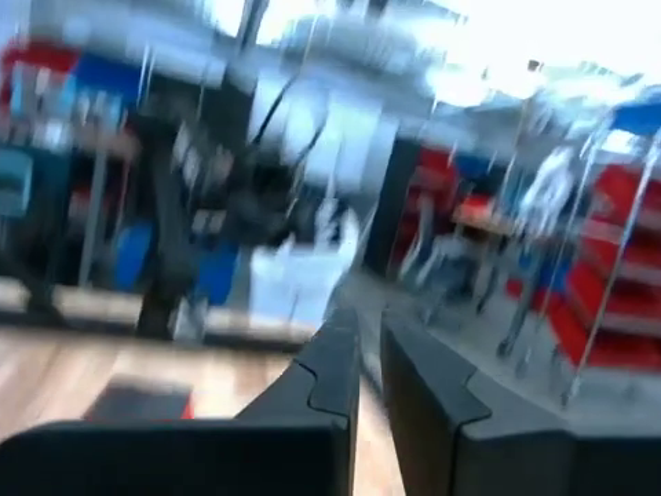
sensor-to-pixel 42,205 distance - 235 centimeters
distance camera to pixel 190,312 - 80 centimeters
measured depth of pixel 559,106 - 419 centimeters
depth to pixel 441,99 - 460 centimeters
